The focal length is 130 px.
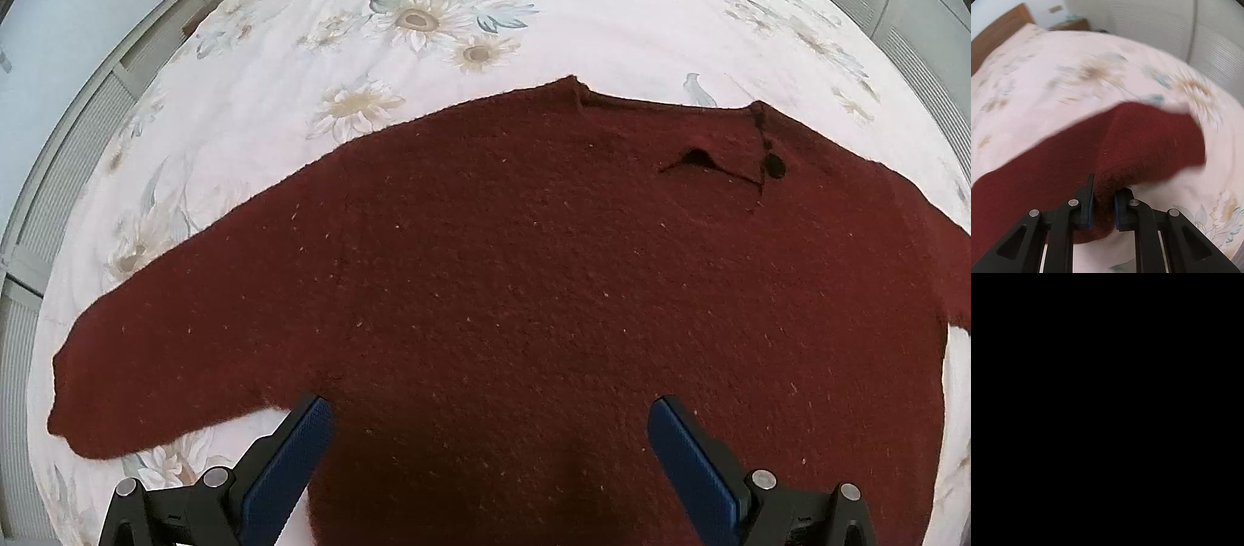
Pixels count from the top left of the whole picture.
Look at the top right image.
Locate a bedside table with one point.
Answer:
(1071, 24)

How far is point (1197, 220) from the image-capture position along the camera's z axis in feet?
0.372

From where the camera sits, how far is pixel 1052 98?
0.235 metres

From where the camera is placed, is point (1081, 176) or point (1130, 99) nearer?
point (1081, 176)

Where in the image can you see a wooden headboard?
(981, 54)

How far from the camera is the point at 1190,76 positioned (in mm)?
220

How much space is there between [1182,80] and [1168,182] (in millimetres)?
199

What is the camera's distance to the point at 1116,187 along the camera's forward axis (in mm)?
91

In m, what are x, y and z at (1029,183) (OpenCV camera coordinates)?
(-0.118, 0.069, 0.160)

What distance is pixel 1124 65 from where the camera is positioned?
251 mm

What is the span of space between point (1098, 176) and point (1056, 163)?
0.331ft

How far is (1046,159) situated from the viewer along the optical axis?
6.88 inches

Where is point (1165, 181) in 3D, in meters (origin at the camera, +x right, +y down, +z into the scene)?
(0.074, 0.057, 0.145)

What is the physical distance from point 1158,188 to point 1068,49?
1.488ft

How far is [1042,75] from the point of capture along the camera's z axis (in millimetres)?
291

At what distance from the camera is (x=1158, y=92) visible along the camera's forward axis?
0.687 ft

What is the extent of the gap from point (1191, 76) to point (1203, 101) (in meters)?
0.076

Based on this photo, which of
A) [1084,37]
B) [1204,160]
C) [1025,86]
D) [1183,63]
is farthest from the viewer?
[1084,37]

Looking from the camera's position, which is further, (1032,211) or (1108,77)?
(1108,77)
